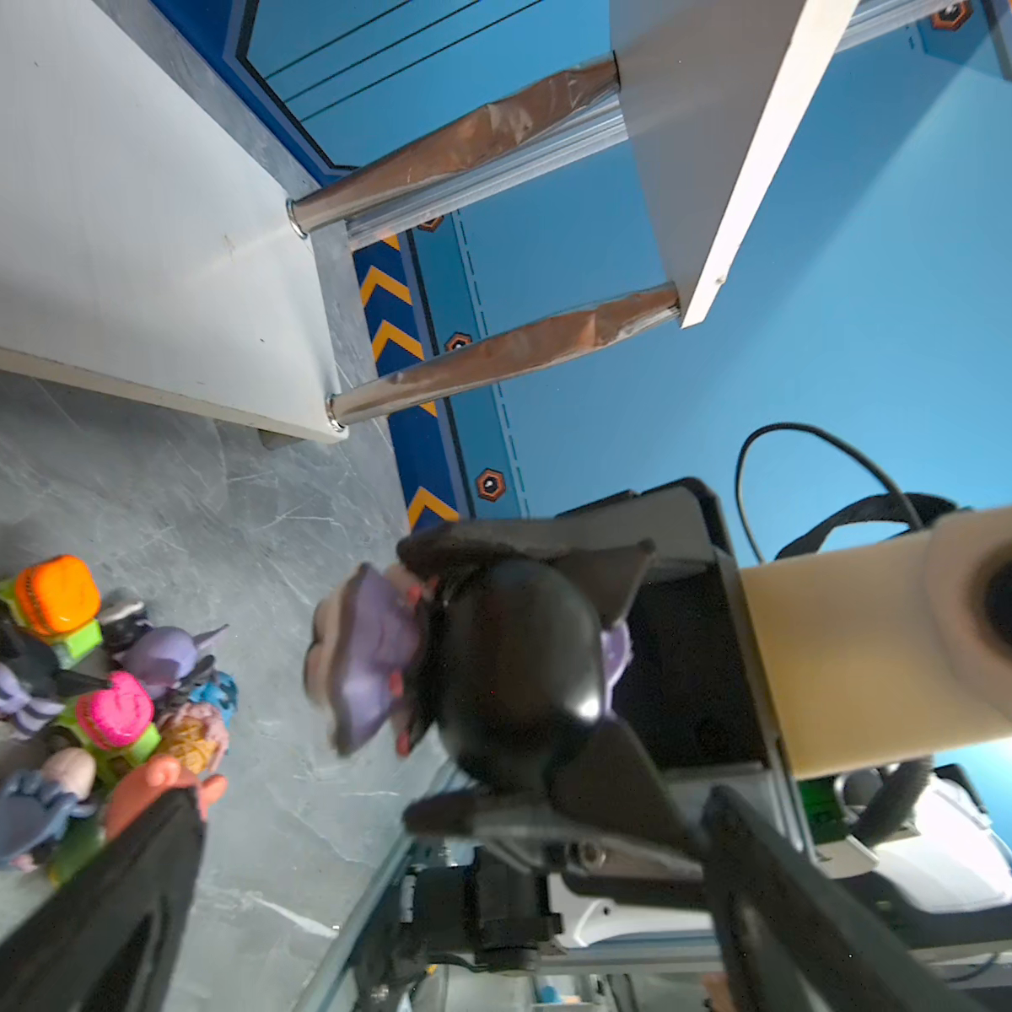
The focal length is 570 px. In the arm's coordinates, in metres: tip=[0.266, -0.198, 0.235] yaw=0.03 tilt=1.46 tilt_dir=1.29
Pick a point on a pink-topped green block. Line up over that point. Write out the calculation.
Pink-topped green block: pixel (114, 709)
Where the gripper would land: left of the picture
Gap right in the picture ≈ 0.082 m
Gap up in the picture ≈ 0.088 m
Picture right, in the arm's axes = (cos(yaw), sin(yaw)) = (cos(0.03), sin(0.03)) = (1.000, 0.030)
Picture up, in the arm's axes = (-sin(yaw), cos(yaw)) = (-0.030, 1.000)
Move = gap right × picture right + gap up × picture up = 0.082 × (1.000, 0.030) + 0.088 × (-0.030, 1.000) = (0.079, 0.090) m
New position = tip + move = (0.266, -0.198) + (0.079, 0.090) = (0.345, -0.108) m
Distance to move = √(0.079² + 0.090²) = 0.120 m
Lined up before moving (within 0.02 m)? 0.120 ≥ 0.02, so no
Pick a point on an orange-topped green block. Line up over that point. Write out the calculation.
Orange-topped green block: pixel (56, 595)
Where the gripper would land: left of the picture
Gap right in the picture ≈ 0.033 m
Gap up in the picture ≈ 0.112 m
Picture right, in the arm's axes = (cos(yaw), sin(yaw)) = (cos(0.03), sin(0.03)) = (1.000, 0.030)
Picture up, in the arm's axes = (-sin(yaw), cos(yaw)) = (-0.030, 1.000)
Move = gap right × picture right + gap up × picture up = 0.033 × (1.000, 0.030) + 0.112 × (-0.030, 1.000) = (0.030, 0.113) m
New position = tip + move = (0.266, -0.198) + (0.030, 0.113) = (0.296, -0.085) m
Distance to move = √(0.030² + 0.113²) = 0.117 m
Lined up before moving (within 0.02 m)? 0.117 ≥ 0.02, so no
